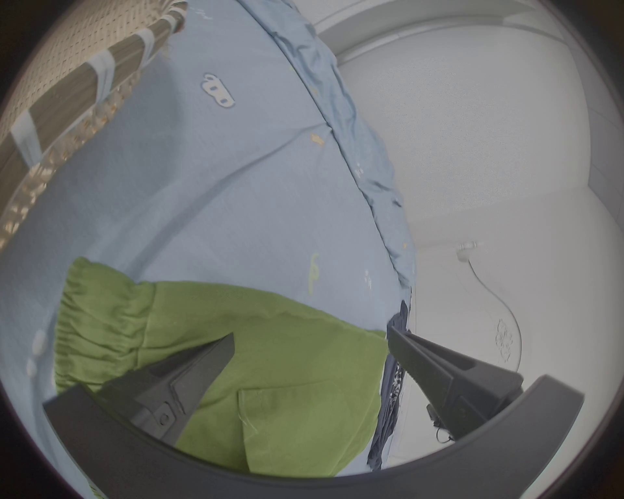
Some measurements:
closer to viewer the spot at pixel 283,252 vs the spot at pixel 163,258: spot at pixel 163,258
the spot at pixel 167,168 camera distance (centimeters): 8
the spot at pixel 419,190 camera range (centimeters): 133
true distance the spot at pixel 225,207 to the spot at pixel 283,252 (centimeters): 7
the spot at pixel 296,170 or the spot at pixel 214,243 in front: spot at pixel 214,243
the spot at pixel 225,207 depth from viewpoint (centimeters): 12
